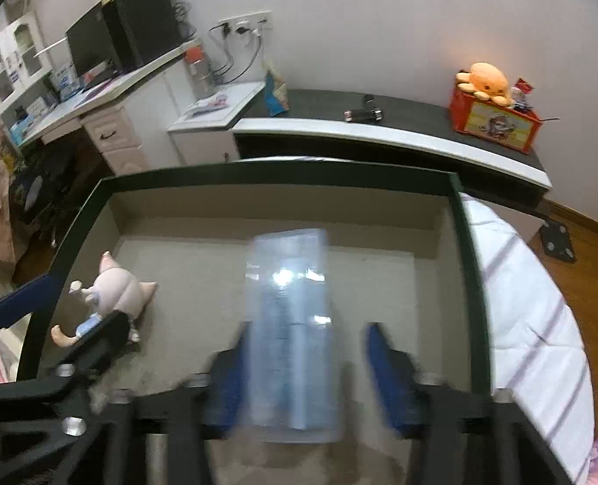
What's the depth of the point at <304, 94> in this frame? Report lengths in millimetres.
1001 mm.
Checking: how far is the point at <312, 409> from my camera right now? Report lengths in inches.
3.0 in.
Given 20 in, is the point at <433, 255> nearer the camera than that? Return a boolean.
True
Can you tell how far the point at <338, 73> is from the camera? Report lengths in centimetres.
94.8 cm.
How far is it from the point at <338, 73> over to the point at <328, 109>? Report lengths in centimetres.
22.3 cm.
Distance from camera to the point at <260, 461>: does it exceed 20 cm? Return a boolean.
False
